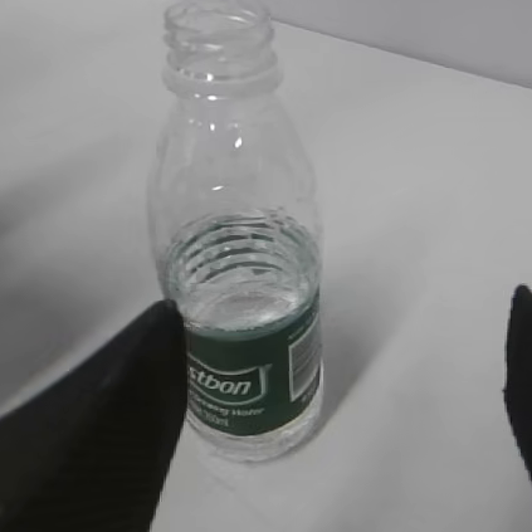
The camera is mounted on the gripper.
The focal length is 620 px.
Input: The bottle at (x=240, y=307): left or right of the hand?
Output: left
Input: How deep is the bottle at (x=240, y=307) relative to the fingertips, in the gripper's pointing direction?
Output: roughly 2.5 inches
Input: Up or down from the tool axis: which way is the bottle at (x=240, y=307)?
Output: down
